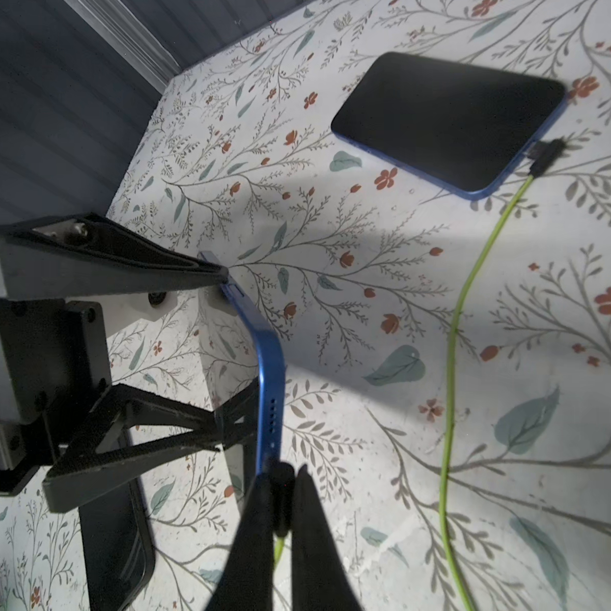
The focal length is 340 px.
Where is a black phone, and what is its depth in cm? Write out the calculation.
Pixel: (453, 119)
Edge pixels: (419, 175), (471, 65)
Size in the image = sqrt((471 - 419)**2 + (175 - 65)**2) = 122 px
True size ~ 7.7 cm
Distance = focal length * true size / size in the image = 340 * 7.7 / 122 = 21.5 cm
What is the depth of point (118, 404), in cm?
17.1
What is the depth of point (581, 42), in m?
0.191
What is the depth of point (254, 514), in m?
0.073
